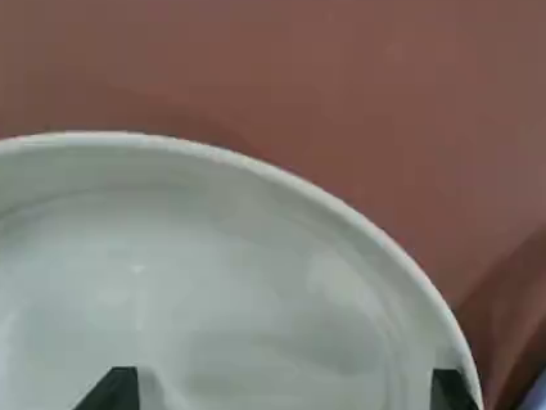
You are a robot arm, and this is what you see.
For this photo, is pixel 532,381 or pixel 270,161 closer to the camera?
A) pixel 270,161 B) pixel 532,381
A)
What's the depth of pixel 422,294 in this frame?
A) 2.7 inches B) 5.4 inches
B)
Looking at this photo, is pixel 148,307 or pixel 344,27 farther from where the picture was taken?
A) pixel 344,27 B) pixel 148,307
B)
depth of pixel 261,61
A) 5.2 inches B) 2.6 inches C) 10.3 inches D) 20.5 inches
A)
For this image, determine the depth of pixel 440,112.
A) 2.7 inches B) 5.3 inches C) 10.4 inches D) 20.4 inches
B)
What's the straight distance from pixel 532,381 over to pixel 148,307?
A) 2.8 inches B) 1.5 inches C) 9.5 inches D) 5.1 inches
D)
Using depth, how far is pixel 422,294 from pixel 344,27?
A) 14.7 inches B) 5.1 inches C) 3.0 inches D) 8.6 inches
C)
